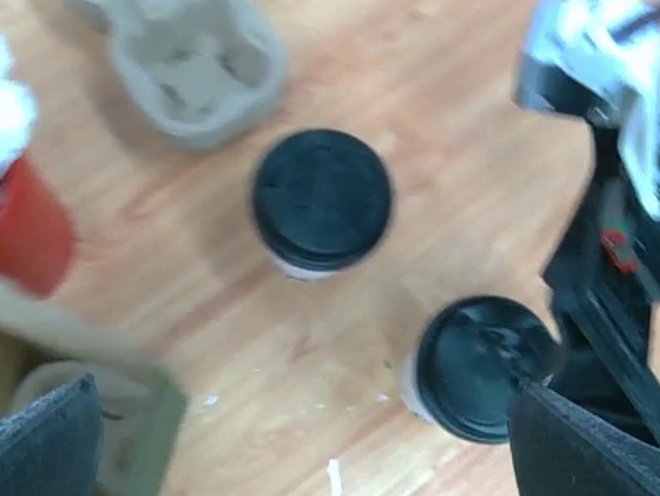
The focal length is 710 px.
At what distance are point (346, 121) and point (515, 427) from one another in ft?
1.500

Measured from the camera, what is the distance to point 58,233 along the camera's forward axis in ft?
1.552

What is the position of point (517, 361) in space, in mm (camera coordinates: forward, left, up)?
(421, -111, -68)

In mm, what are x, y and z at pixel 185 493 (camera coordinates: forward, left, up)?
(487, 102, -173)

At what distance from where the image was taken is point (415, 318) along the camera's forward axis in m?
0.544

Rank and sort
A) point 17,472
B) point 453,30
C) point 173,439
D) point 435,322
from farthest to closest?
point 453,30 > point 173,439 > point 435,322 > point 17,472

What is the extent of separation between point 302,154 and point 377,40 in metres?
0.208

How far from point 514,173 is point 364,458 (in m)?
0.258

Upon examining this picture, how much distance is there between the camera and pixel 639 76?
243 mm

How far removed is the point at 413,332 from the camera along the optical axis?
1.776 feet

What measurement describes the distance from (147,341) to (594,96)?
0.363 m

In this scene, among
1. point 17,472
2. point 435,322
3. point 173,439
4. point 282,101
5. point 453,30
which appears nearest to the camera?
point 17,472

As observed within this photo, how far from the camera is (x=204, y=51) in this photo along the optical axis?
21.21 inches

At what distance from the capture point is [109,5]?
495mm

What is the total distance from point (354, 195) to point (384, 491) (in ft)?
0.726

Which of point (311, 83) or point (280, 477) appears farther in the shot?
point (311, 83)

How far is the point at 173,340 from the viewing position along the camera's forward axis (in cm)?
51.4

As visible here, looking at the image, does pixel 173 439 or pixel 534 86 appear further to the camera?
pixel 173 439

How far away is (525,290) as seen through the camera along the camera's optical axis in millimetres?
563

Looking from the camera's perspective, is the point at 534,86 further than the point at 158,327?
No

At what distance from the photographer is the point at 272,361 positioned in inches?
20.48

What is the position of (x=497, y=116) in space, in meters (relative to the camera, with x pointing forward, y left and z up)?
(0.599, -0.137, 0.107)

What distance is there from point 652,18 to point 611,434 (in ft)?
0.597
